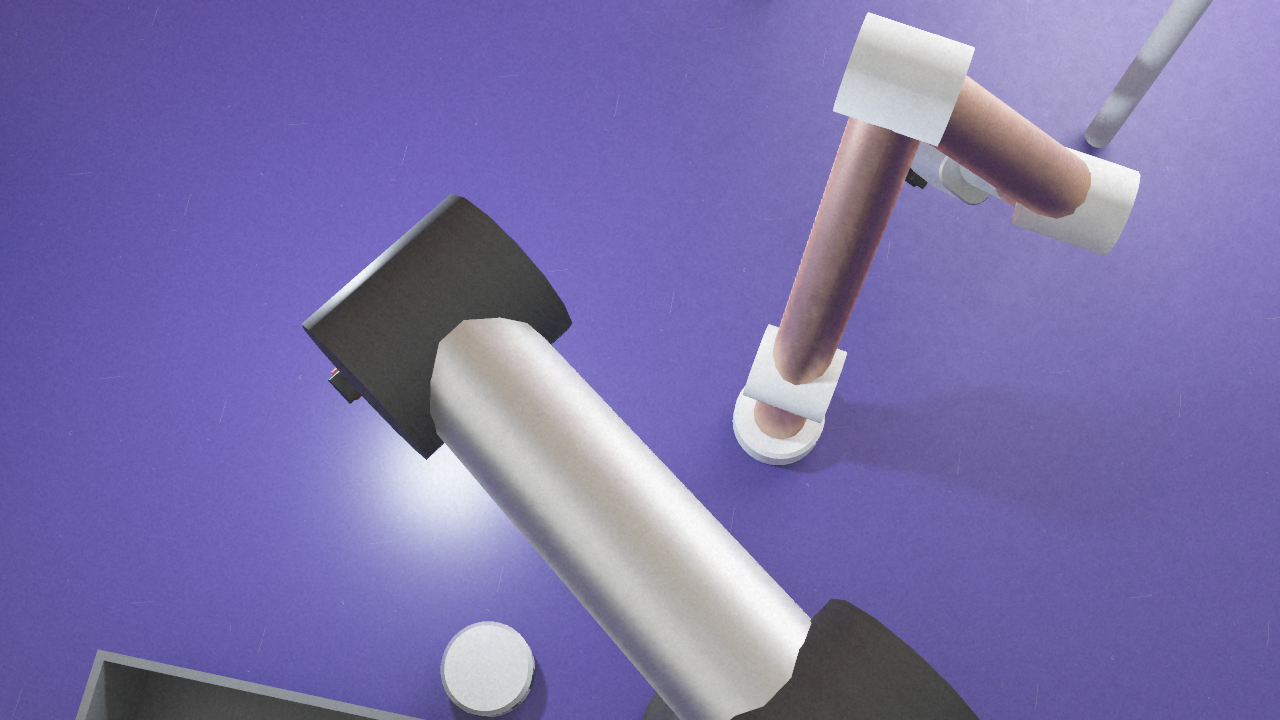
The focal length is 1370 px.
Question: I want to know how far the spot at pixel (1140, 709) is from the can at (487, 669). Report lengths in feet. Say it as you would aloud.
Answer: two feet

Question: Tell me how far into the scene the can at (487, 669) sits, measured from the camera. Report lengths in feet. Say it as you would aloud.
Answer: four feet

Question: What's the length of the vector from the spot at pixel (222, 31) to the spot at pixel (665, 514)? Report lengths in feet. Say it as you would aloud.
Answer: three feet

Question: Find the depth of the spot at pixel (222, 31). Report lengths in feet. Say it as you would aloud.
Answer: five feet

